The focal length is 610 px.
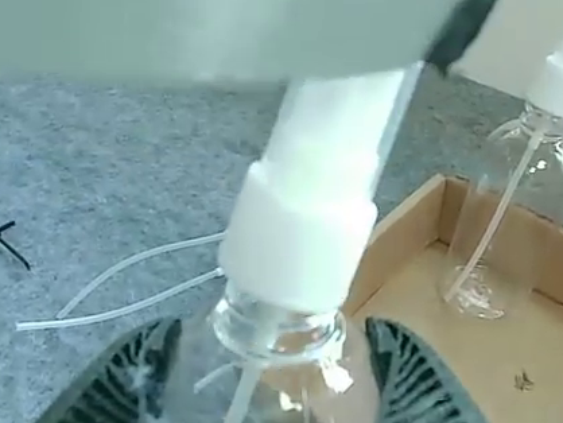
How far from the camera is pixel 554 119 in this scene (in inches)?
8.83

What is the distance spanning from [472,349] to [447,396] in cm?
19.2

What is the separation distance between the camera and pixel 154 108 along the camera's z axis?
42.4cm

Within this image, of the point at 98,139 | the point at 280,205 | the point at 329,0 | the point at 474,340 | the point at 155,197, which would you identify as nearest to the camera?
the point at 329,0

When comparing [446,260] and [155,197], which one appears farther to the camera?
[155,197]

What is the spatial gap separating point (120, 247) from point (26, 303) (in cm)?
5.3

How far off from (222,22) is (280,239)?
0.044 m

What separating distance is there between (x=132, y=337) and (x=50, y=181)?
26.9cm

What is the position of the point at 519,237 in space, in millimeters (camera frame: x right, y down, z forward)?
(100, 11, 255)

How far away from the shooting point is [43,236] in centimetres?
31.8

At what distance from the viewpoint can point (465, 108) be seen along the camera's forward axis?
0.449m

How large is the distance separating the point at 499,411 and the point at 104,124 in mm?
294

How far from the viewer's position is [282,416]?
4.03 inches

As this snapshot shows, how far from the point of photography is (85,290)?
29.1 cm

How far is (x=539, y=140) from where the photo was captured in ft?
0.775

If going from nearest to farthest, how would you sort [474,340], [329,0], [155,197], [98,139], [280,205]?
[329,0] → [280,205] → [474,340] → [155,197] → [98,139]

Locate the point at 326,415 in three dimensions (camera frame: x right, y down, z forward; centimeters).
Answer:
(0.8, 3.5, 10.4)

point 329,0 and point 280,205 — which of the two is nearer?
point 329,0

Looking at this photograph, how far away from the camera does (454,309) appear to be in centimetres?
29.1

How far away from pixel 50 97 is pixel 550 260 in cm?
33.6

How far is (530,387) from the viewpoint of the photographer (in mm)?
261

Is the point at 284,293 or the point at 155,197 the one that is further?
the point at 155,197

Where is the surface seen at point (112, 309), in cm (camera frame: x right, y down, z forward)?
(-7.8, 4.5, 28.3)
